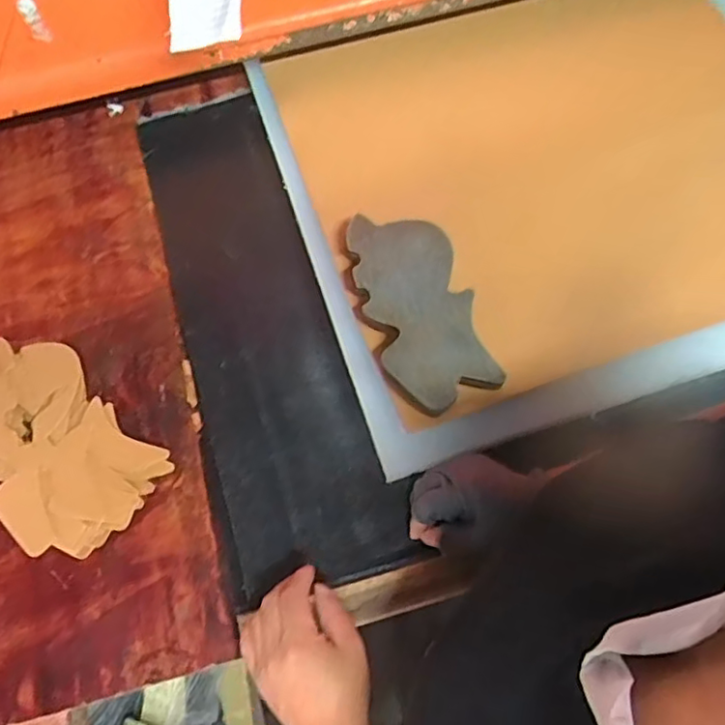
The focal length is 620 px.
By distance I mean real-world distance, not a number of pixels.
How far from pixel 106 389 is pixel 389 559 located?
327mm

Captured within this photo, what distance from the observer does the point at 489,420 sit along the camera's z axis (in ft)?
1.845

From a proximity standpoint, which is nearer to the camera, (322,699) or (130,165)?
(322,699)

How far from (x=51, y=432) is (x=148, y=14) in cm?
43.2

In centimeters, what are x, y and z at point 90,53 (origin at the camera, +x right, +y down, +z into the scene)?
(-28.8, -32.7, 65.5)

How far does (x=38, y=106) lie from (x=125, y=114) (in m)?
0.107

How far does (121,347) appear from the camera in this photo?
0.644 m

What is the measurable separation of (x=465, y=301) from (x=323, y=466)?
0.670ft

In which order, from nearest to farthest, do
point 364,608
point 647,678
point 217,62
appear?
point 647,678
point 364,608
point 217,62

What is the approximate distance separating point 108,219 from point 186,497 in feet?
1.112

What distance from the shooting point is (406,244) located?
0.608m

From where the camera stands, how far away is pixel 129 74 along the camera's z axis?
0.681 m

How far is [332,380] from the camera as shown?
607mm

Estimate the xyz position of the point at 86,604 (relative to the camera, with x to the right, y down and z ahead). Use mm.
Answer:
(-242, 212, 543)

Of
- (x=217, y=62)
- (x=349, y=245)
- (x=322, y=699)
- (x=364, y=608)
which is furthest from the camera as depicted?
(x=217, y=62)

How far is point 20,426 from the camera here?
563 millimetres

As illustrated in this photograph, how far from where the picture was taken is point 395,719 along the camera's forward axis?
1312 millimetres

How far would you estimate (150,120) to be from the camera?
0.749 m

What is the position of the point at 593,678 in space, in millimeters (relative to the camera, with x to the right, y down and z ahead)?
(93, 128, 251)

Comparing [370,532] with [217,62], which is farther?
[217,62]

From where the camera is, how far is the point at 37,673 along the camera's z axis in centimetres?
52.5

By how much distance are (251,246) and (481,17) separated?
0.397 meters
